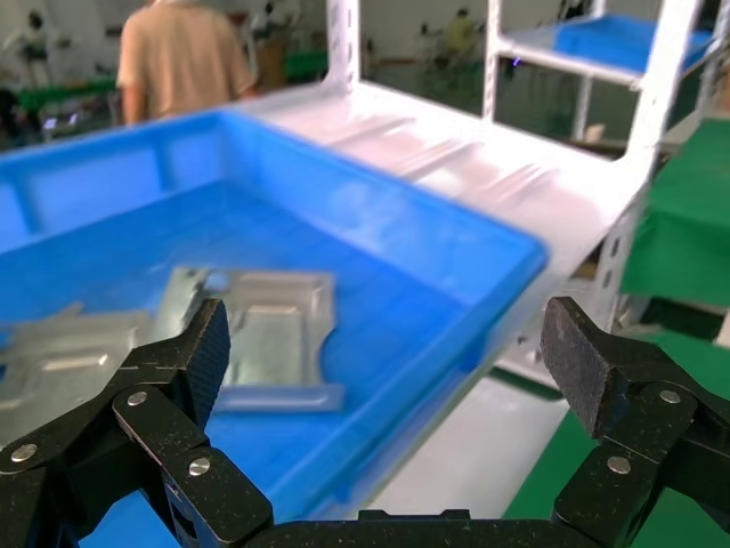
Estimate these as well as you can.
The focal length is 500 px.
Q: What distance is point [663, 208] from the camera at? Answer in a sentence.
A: Looking through the camera, point [663, 208] is about 119.8cm away.
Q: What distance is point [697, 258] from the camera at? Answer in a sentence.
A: Looking through the camera, point [697, 258] is about 120.2cm away.
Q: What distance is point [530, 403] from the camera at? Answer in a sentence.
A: Looking through the camera, point [530, 403] is about 79.7cm away.
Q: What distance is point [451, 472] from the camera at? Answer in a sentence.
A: Looking through the camera, point [451, 472] is about 68.8cm away.
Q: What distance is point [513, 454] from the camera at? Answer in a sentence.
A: Looking through the camera, point [513, 454] is about 71.3cm away.
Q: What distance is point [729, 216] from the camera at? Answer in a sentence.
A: Looking through the camera, point [729, 216] is about 115.3cm away.
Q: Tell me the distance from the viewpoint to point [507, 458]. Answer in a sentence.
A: The camera is separated from point [507, 458] by 70.8cm.
